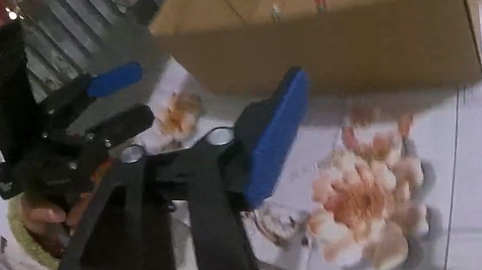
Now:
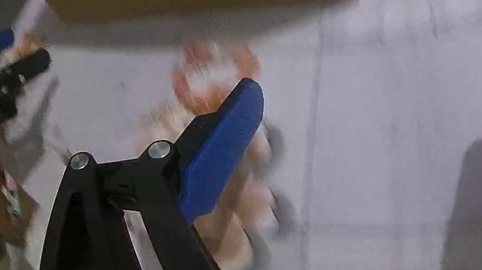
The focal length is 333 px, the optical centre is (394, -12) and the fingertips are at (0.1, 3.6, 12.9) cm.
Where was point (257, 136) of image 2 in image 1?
[414, 170]
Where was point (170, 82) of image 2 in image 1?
[338, 135]
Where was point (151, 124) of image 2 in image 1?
[325, 167]
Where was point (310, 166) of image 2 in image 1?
[453, 188]
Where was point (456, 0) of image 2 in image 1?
out of view
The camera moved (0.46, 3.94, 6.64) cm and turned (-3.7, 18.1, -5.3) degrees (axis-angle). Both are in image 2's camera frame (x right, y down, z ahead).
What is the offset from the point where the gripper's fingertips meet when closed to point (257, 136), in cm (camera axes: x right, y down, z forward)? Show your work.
Match in image 1: (414, 170)
Lens distortion: too large to triangulate
Depth ≈ 14.6 cm
Right of the camera ≈ -6.9 cm
Down from the camera ≈ 7.5 cm
From the fingertips = (right, down, depth) - fingertips = (-6.9, 7.5, 14.6) - (0.1, 3.6, 12.9) = (-7.0, 3.9, 1.7) cm
Between the fingers? no
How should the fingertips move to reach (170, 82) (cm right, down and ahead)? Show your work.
Match in image 1: (338, 135)
Lens distortion: too large to triangulate
Depth ≈ 16.6 cm
Right of the camera ≈ -13.9 cm
Down from the camera ≈ 5.9 cm
From the fingertips = (right, down, depth) - fingertips = (-13.9, 5.9, 16.6) - (0.1, 3.6, 12.9) = (-14.0, 2.3, 3.7) cm
Between the fingers? no
